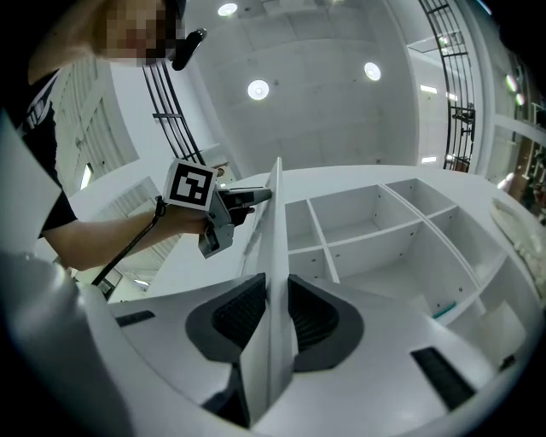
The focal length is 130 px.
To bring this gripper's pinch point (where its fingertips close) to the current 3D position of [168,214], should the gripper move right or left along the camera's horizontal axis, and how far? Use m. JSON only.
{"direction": "left", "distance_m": 0.171}

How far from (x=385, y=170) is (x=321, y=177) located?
0.828 meters

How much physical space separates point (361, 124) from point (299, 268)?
18.300 ft

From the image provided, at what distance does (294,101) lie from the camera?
3.458 meters

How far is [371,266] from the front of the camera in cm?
46.5

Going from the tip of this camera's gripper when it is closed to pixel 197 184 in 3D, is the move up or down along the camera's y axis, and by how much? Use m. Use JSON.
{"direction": "up", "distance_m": 0.097}

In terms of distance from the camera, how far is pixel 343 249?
39.3cm

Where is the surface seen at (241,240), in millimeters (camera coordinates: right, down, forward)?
(-254, 206, 963)

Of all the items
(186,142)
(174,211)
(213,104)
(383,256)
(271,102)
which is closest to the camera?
(174,211)

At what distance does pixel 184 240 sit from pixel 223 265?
82.3cm

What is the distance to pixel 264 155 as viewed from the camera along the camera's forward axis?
454.0 cm

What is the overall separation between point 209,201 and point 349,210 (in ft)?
2.371

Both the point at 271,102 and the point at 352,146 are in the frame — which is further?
the point at 352,146

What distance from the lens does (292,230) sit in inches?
30.50

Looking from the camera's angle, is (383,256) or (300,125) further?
(300,125)

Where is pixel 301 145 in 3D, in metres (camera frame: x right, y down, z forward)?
(0.998, -2.474, 4.331)

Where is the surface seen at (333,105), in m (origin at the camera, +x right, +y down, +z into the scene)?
(2.029, -3.667, 3.383)

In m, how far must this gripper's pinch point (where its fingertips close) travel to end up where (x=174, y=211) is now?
0.188

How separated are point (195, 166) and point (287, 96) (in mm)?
4951

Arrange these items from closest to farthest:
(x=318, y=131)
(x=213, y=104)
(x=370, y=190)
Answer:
(x=370, y=190) < (x=213, y=104) < (x=318, y=131)

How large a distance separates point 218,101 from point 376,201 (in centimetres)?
475.7

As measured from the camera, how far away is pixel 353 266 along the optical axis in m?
0.456

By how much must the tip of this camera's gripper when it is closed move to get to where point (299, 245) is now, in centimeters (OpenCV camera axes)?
(15.6, 13.2, 62.1)

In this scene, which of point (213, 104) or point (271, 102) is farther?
point (271, 102)

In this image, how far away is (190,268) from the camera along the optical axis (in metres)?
0.858

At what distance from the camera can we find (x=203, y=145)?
2.939 metres

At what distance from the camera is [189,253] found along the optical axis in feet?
3.353
